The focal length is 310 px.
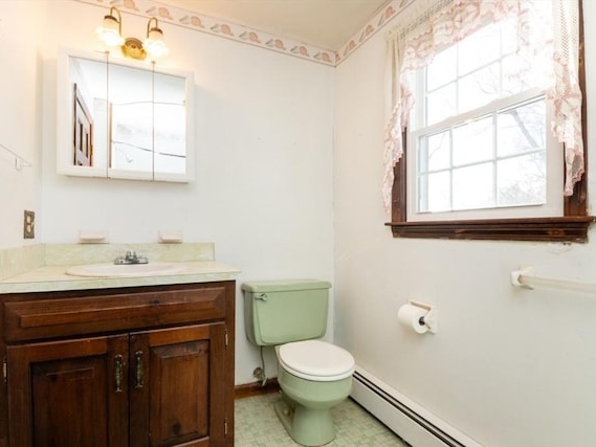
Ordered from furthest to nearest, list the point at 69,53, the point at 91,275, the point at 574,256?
the point at 69,53 > the point at 91,275 > the point at 574,256

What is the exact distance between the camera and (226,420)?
1316 millimetres

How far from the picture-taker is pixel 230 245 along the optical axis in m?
1.91

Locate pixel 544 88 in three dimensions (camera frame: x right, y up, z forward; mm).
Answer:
(799, 439, 1023)

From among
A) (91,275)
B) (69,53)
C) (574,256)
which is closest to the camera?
(574,256)

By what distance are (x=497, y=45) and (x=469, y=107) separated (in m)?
0.24

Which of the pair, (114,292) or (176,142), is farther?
(176,142)

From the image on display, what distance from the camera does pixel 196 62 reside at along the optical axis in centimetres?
183

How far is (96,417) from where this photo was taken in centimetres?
111

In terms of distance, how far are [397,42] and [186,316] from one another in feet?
5.49

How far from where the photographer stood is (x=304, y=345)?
168cm

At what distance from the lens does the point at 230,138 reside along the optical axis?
192 centimetres

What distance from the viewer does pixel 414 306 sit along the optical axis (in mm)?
1518

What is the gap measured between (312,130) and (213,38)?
841mm

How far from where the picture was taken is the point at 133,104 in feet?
5.40

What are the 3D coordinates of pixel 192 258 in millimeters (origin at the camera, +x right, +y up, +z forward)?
(-605, -197, 1746)

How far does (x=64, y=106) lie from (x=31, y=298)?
981 mm

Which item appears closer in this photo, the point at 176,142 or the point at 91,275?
the point at 91,275

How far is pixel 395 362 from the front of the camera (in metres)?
1.66

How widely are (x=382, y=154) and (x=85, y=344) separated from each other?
1.65 meters

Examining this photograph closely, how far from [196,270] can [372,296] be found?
1.04 metres

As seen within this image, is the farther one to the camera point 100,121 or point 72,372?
point 100,121

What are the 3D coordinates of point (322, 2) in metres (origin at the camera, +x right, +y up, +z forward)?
(0.13, 1.25, 1.74)
